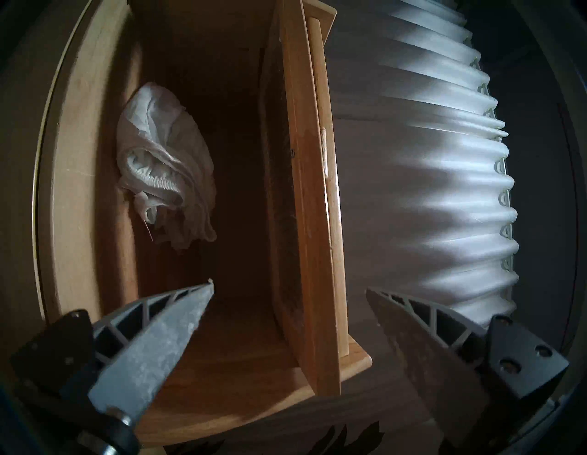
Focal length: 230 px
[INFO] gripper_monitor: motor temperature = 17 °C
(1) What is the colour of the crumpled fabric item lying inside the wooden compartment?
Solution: The crumpled fabric item is white.
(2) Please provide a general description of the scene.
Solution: The view shows an open wooden compartment containing a bunched-up piece of fabric with a gathered section. Pale, pleated material resembling a curtain hangs to the right, and the two jaws of a gripper extend into the lower part of the frame. The lighting is dim, particularly towards the edges.
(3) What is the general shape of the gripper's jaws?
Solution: Tapered and roughly triangular
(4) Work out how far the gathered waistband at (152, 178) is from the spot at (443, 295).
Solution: Around 154.9 cm.
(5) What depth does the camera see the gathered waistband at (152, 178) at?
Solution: Roughly 20.0 cm.
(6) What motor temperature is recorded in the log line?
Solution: The recorded motor temperature is 17 °C.
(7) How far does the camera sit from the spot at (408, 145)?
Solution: 120.2 cm from the camera.
